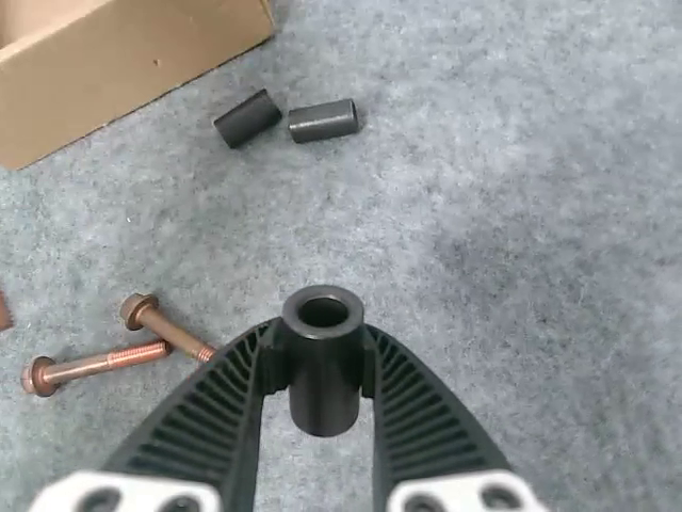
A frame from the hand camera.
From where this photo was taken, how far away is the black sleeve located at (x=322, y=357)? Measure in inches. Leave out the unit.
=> 4.5
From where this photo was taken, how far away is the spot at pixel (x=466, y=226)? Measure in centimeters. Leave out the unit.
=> 23.5
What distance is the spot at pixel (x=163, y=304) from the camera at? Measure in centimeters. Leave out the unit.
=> 25.4
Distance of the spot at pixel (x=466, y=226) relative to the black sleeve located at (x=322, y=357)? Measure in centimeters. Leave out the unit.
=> 14.3
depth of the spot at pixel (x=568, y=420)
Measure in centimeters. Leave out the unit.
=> 20.3
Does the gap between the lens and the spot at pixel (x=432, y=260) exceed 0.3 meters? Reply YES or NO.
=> NO
